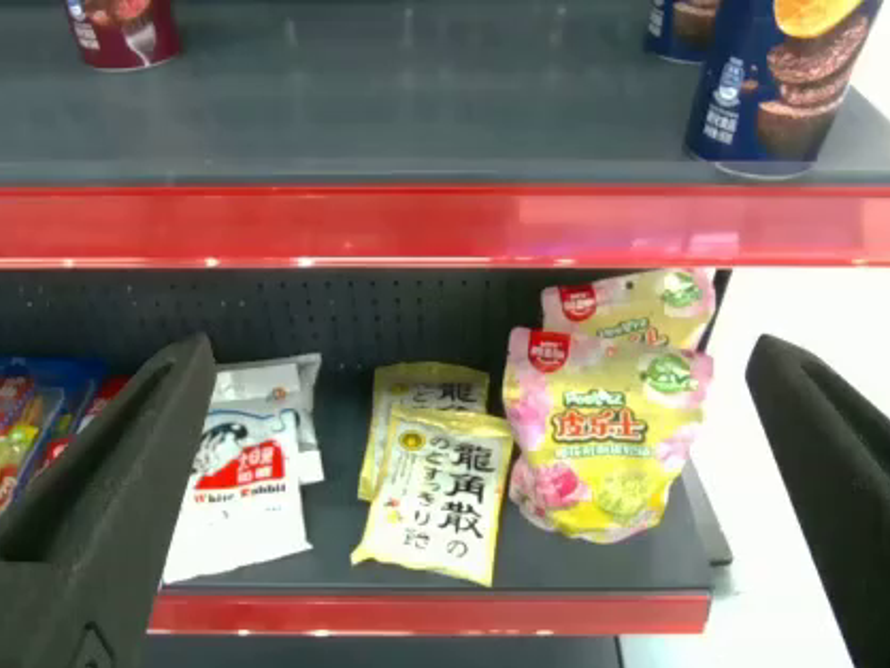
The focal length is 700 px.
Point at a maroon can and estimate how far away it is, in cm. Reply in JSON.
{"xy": [124, 32], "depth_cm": 43.5}
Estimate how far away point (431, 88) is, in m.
0.422
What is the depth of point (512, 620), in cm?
66.7
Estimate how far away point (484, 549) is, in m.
0.661
